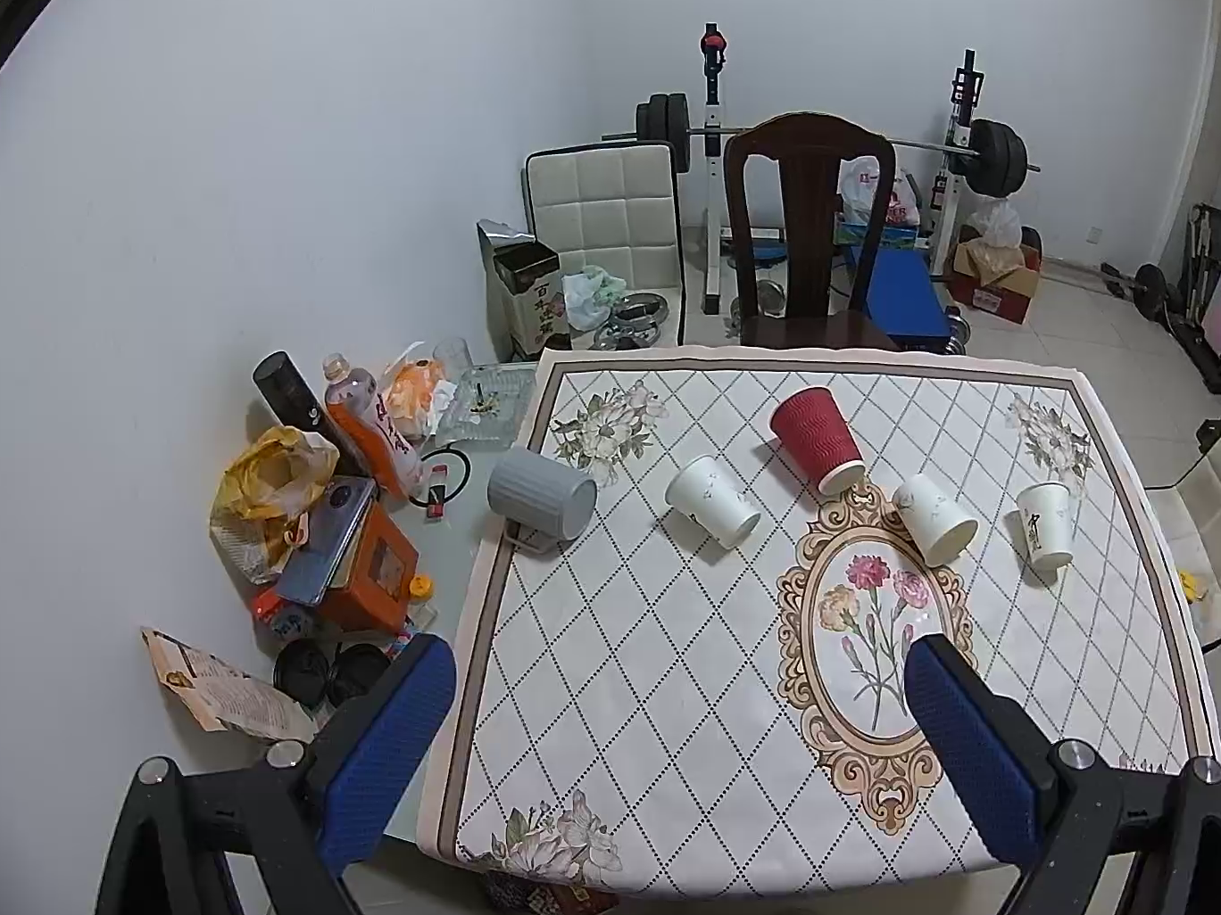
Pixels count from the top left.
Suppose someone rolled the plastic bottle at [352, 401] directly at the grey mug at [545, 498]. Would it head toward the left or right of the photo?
Right
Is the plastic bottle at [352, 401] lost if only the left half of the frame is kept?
No
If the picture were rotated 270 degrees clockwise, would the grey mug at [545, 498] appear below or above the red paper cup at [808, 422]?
Below
